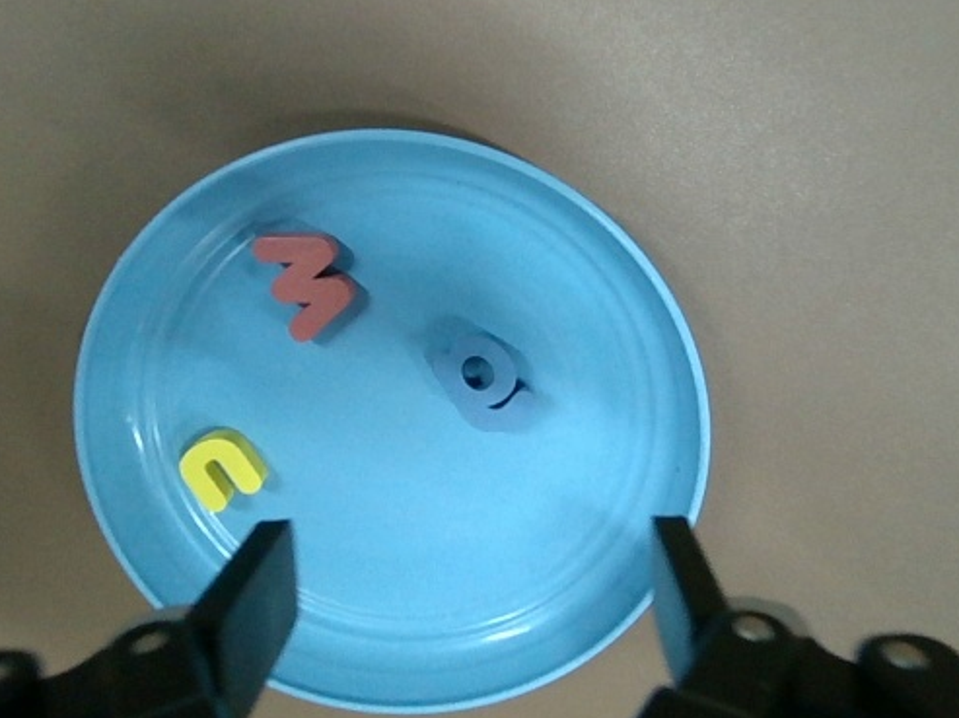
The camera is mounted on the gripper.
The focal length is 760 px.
Operator: If the image were rotated 90 degrees counterclockwise, would the blue-grey letter at <475, 376> be above or below the yellow letter at <222, 469>?
Robot: above
Operator: Suppose the yellow letter at <222, 469> stays put and the gripper edges left from the camera's view. Does the gap between them shrink?
Robot: yes
Operator: Sorting the yellow letter at <222, 469> and the red letter at <304, 287> by pixel row counted from the top, largest first, which ends up first in the list: the red letter at <304, 287> or the yellow letter at <222, 469>?
Robot: the yellow letter
